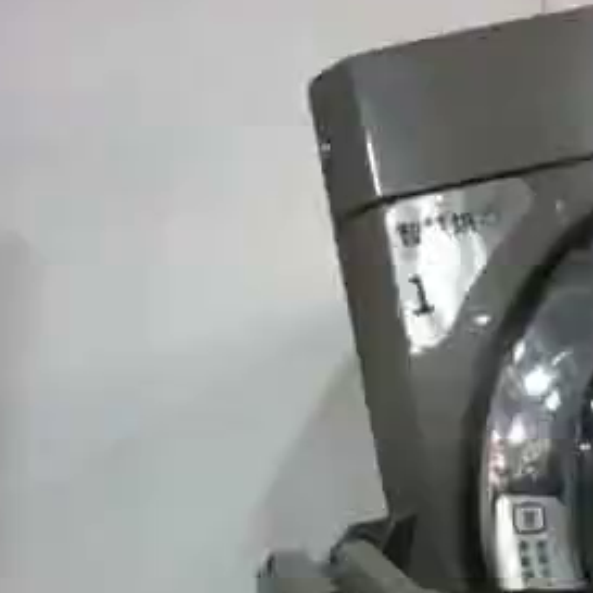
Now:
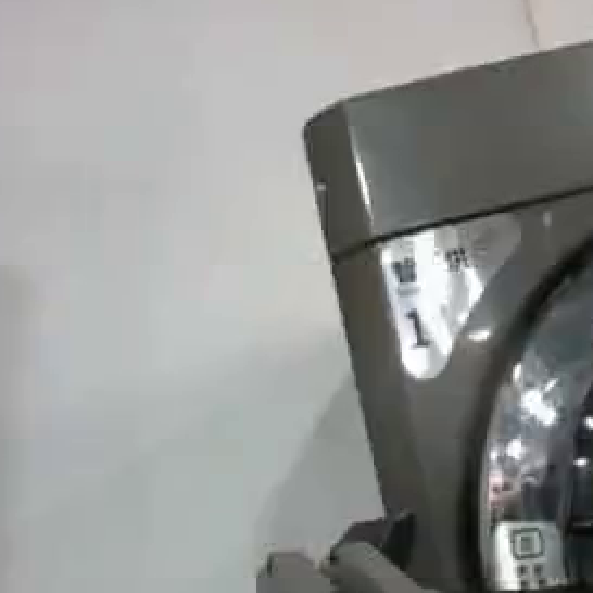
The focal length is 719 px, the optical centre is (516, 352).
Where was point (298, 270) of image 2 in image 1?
[304, 246]
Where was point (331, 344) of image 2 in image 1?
[335, 317]
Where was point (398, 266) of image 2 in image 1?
[403, 229]
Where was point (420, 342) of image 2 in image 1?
[423, 308]
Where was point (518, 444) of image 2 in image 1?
[520, 427]
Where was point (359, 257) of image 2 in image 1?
[363, 219]
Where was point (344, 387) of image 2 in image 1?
[347, 361]
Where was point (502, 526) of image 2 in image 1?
[504, 501]
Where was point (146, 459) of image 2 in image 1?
[145, 433]
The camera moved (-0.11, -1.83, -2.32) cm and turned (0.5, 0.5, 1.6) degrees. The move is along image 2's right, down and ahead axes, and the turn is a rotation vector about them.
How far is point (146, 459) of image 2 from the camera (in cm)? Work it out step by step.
Match in image 1: (145, 433)
Lens distortion: small
Corrected for the turn = (145, 433) rotated by (-0.5, -0.5, -1.6) degrees = (139, 450)
Parallax in y = 450 − 459 = -9 px, too small to triangulate
Depth ≈ 127.2 cm
